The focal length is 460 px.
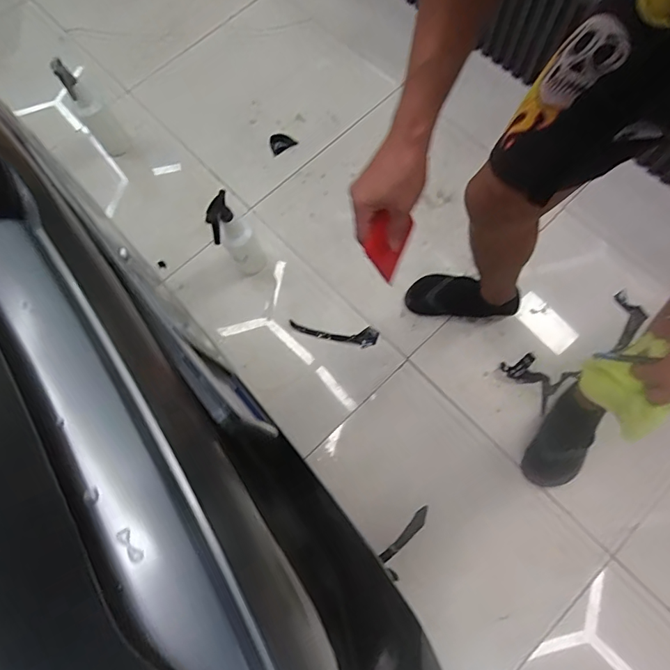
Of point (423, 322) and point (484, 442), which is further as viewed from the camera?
point (423, 322)

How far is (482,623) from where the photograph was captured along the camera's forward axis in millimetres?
945

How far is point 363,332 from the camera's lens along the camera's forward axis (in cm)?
114.4

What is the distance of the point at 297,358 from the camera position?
3.668 feet

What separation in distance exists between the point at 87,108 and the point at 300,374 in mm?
909

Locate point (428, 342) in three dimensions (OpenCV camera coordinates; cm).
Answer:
(23.1, 1.8, 112.4)

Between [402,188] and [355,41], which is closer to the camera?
[402,188]

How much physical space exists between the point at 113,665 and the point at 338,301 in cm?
94.2

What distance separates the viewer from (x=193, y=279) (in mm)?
1224

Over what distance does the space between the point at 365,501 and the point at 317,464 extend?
0.439 ft

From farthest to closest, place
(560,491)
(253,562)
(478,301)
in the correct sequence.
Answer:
(478,301) → (560,491) → (253,562)

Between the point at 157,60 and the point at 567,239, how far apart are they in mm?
1339

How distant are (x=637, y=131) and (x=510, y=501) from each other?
0.779 meters

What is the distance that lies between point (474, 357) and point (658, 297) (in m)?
0.459

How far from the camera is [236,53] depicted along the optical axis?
1439mm

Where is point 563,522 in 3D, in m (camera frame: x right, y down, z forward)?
(0.499, 0.408, 0.993)

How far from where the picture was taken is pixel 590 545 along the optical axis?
978 millimetres

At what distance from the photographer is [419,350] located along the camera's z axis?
44.07 inches

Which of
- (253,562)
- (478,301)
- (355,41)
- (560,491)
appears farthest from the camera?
(355,41)

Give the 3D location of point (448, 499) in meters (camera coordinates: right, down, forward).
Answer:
(0.254, 0.368, 1.016)

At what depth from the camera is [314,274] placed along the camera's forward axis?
1.198 m

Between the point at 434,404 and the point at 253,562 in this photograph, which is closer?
the point at 253,562

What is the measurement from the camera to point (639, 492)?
3.240 ft
